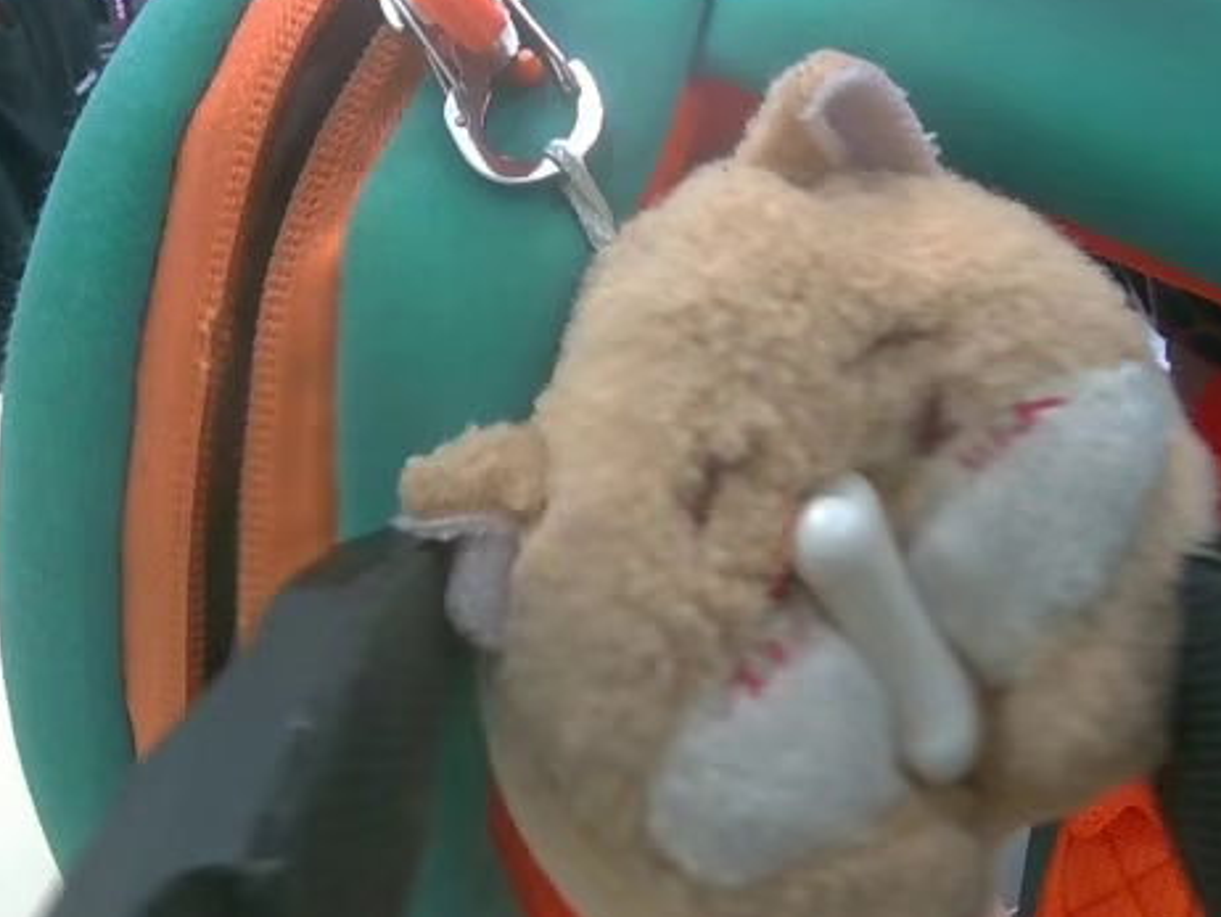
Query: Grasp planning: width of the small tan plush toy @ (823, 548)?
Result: 6.8 cm
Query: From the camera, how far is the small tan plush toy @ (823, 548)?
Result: 7.9 cm
